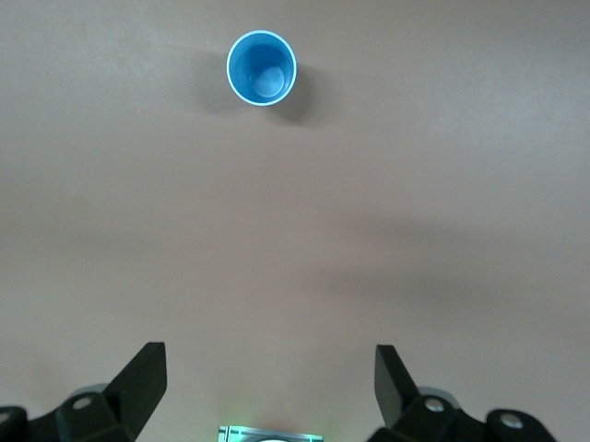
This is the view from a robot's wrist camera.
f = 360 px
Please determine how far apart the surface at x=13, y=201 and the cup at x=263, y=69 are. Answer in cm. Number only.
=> 42.5
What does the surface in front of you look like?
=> Plain, smooth and greyish-beige
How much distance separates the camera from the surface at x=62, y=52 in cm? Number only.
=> 48.1
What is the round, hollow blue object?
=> A cup
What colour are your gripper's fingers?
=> Black
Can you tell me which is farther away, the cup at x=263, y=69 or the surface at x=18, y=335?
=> surface at x=18, y=335
